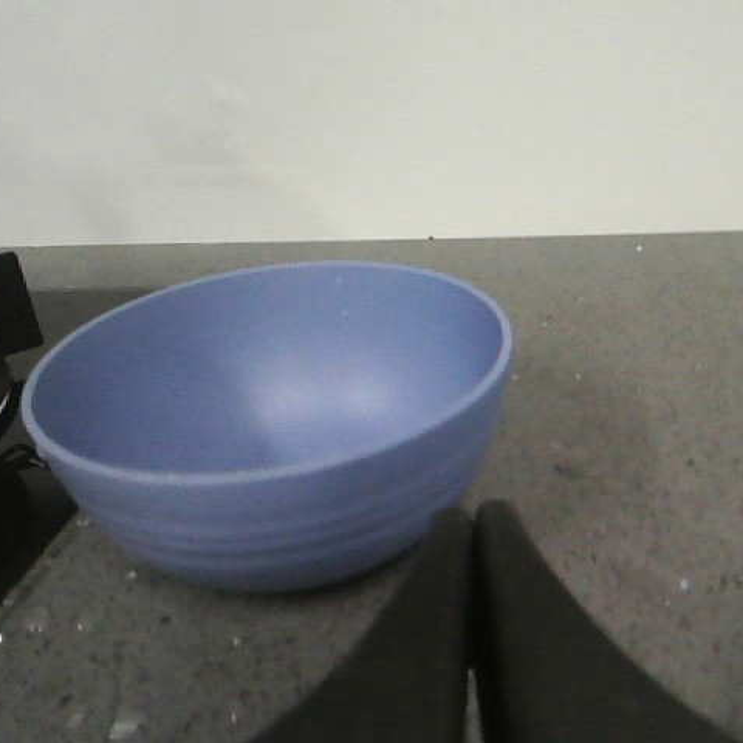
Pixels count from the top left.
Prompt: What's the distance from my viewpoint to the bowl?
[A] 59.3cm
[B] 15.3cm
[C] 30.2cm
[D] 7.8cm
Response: [C] 30.2cm

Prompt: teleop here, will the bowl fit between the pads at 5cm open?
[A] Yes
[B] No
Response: [B] No

